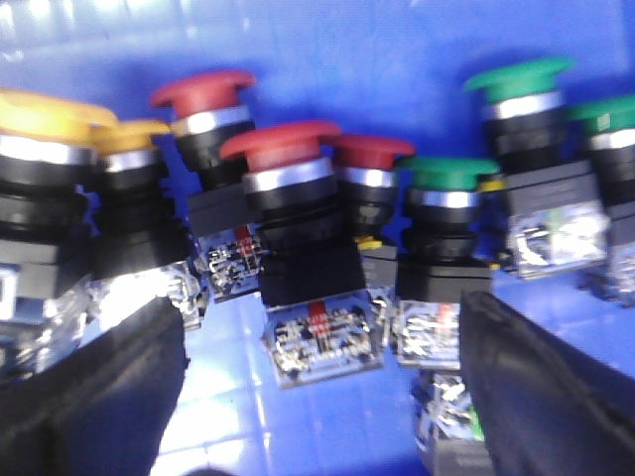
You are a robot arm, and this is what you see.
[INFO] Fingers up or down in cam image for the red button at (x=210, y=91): Up.
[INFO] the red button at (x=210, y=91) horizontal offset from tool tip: 1.2 inches to the left.
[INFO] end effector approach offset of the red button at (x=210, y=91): 2.2 inches.
